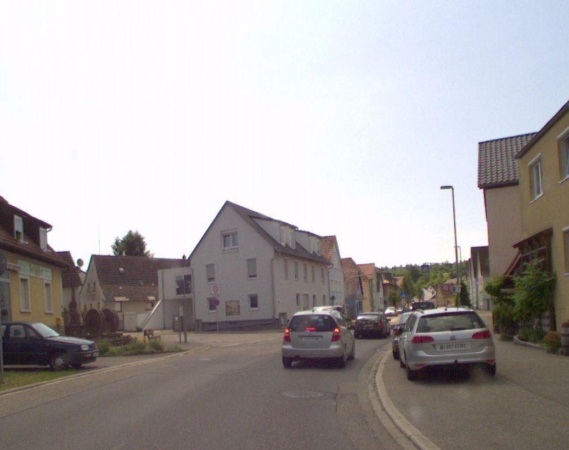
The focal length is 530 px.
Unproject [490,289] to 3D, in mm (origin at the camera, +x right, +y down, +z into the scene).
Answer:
(9201, 3044, 25186)

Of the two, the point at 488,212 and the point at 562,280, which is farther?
the point at 488,212

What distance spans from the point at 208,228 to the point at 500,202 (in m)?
27.5

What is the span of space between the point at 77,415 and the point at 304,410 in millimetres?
3552

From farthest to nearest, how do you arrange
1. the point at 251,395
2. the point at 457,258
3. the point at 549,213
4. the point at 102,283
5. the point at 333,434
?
the point at 102,283 > the point at 457,258 > the point at 549,213 > the point at 251,395 > the point at 333,434

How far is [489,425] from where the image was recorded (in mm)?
6639

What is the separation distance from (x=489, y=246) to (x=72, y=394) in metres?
21.6

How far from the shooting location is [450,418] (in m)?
7.22

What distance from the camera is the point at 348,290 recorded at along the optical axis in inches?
2639

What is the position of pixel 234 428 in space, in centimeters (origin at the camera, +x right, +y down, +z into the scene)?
(-70, 272, 683)

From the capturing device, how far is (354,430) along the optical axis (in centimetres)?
679

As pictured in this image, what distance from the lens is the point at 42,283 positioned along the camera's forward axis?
1099 inches

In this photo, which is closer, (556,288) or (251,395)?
(251,395)

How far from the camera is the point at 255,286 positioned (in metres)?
45.3

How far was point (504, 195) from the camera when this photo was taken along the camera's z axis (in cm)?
2659

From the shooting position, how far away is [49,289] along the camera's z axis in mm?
29265

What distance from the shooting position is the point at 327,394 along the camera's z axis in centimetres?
976

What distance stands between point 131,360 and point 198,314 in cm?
3125

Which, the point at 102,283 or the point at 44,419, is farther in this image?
the point at 102,283

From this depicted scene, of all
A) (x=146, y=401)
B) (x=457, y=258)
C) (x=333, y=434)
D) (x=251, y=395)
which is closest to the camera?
(x=333, y=434)

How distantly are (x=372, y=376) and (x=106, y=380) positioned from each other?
6344 millimetres

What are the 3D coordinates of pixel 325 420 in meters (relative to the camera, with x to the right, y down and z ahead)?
(0.56, 2.76, 7.36)

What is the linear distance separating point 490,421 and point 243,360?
10947 millimetres
